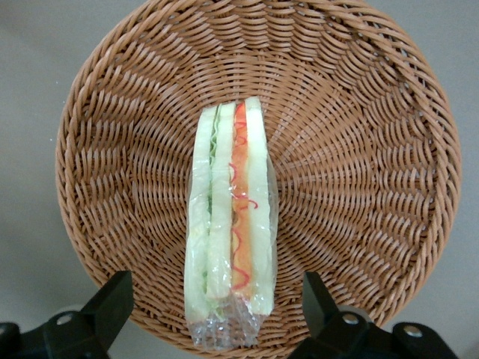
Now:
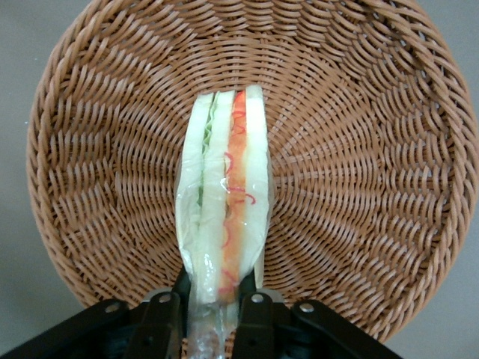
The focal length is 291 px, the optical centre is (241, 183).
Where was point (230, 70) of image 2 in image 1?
[231, 86]
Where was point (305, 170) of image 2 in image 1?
[303, 174]
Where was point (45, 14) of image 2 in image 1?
[63, 42]
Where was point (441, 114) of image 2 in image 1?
[424, 122]
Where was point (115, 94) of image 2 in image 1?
[129, 112]
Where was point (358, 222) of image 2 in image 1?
[355, 219]
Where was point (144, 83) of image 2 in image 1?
[154, 100]
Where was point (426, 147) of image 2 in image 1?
[413, 151]
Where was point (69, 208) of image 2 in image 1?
[93, 216]
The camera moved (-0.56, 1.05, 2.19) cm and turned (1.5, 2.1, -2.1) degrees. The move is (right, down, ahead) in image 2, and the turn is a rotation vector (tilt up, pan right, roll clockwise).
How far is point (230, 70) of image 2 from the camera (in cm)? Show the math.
Same point in image 1: (231, 86)
Lens distortion: small
Without the rotation = (231, 86) rotated by (-1.5, -2.1, 2.1) degrees = (224, 94)
Disparity in y = 94 − 70 = 24 px
Pixels from centre = 94 − 183 = -89 px
Depth = (focal length × move down − pixels from centre × move ahead) / disparity = (291 × 1.05 − (-89) × 2.19) / 24 = (305.55 − (-194.91)) / 24 = 500.46 / 24 = 20.9 cm
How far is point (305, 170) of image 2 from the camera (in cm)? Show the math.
Same point in image 1: (303, 174)
Lens distortion: small
Without the rotation = (303, 174) rotated by (-1.5, -2.1, 2.1) degrees = (292, 184)
Disparity in y = 184 − 170 = 14 px
Pixels from centre = 184 − 183 = 1 px
Depth = (focal length × move down − pixels from centre × move ahead) / disparity = (291 × 1.05 − 1 × 2.19) / 14 = (305.55 − 2.19) / 14 = 303.36 / 14 = 21.7 cm
